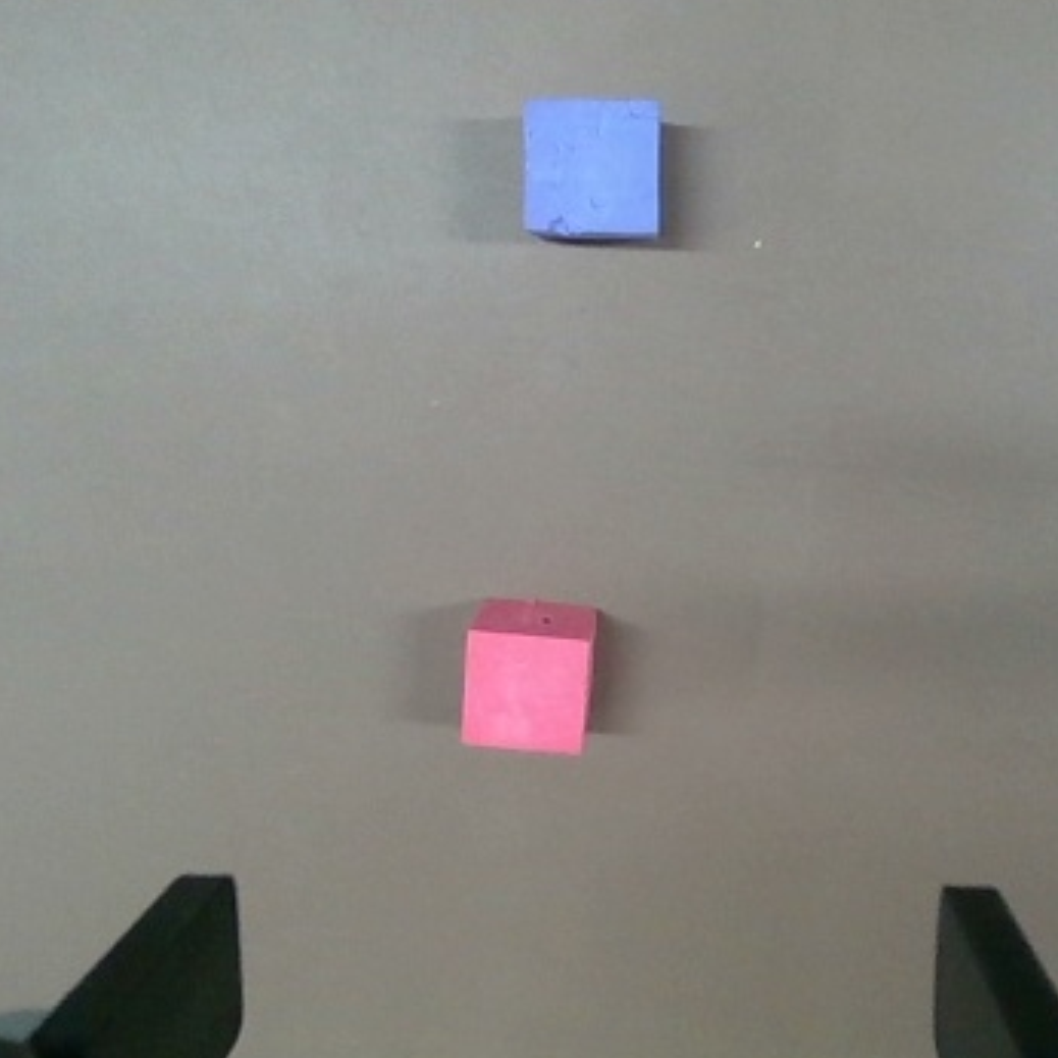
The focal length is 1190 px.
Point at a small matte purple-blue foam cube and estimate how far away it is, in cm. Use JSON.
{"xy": [588, 148], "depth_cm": 53.2}
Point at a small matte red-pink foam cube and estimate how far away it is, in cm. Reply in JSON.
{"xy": [527, 646], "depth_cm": 57.6}
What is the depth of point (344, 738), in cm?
64.2
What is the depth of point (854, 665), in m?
0.637
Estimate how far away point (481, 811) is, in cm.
65.0
